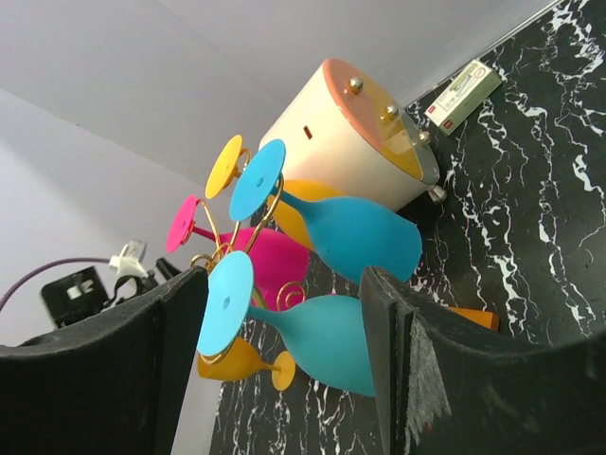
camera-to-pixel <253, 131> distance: 0.900 m
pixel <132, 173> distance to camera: 0.964 m
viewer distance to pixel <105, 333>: 0.077 m
